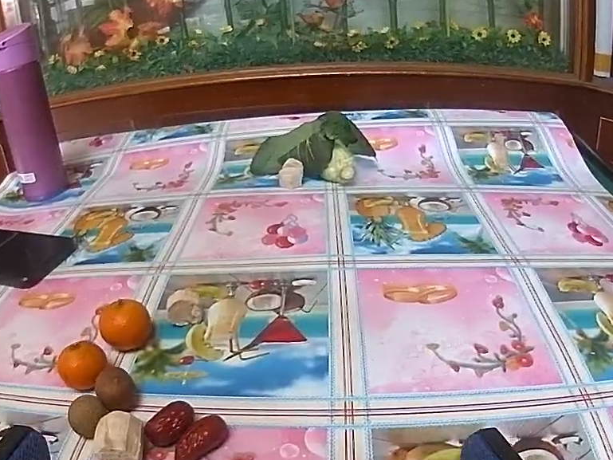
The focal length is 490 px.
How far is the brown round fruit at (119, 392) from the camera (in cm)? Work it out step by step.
Real size ≈ 2.7 cm
Edges: (100, 373), (134, 407)
Size in pixels = √((134 - 100)² + (407 - 373)²) = 48 px
Distance from the camera = focal length · real size / size in pixels = 490 · 2.7 / 48 = 27.6 cm
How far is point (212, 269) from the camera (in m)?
0.390
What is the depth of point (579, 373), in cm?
25.0
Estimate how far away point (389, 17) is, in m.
1.213
